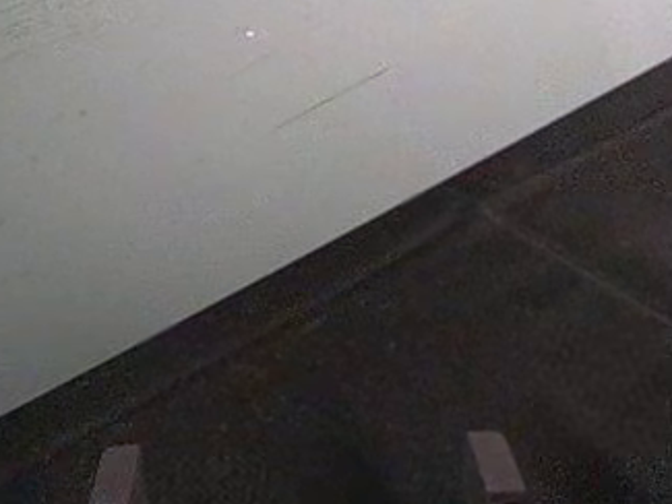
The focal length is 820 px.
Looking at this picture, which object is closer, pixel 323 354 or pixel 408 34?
pixel 323 354

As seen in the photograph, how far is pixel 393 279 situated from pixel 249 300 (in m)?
0.078

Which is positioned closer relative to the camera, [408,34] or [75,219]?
[75,219]

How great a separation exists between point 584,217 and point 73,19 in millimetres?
445

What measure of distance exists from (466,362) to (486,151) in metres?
0.539

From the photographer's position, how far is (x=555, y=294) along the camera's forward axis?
14.76 inches

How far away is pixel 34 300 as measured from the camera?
735 millimetres

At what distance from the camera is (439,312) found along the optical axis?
0.387 m

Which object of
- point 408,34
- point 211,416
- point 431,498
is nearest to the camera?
point 431,498

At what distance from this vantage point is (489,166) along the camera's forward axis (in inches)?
18.20

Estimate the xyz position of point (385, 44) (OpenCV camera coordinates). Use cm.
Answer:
(4.7, -19.8, 76.5)

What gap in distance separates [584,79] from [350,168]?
28.0 centimetres

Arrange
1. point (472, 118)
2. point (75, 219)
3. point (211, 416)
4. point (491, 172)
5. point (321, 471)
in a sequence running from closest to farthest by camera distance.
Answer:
point (321, 471) < point (211, 416) < point (491, 172) < point (75, 219) < point (472, 118)

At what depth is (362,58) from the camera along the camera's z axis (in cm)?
76.1

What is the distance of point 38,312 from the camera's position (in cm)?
74.2

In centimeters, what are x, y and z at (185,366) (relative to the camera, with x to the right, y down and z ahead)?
(-7.5, 5.6, 41.2)

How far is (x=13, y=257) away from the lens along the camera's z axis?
2.328ft

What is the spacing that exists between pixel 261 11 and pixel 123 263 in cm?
26.5

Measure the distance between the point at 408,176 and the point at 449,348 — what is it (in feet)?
1.596

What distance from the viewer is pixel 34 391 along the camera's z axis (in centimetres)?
77.2

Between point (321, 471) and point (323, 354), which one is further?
point (323, 354)

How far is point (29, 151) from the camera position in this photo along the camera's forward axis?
2.213ft

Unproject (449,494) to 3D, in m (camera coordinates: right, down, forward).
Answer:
(0.040, 0.086, 0.310)
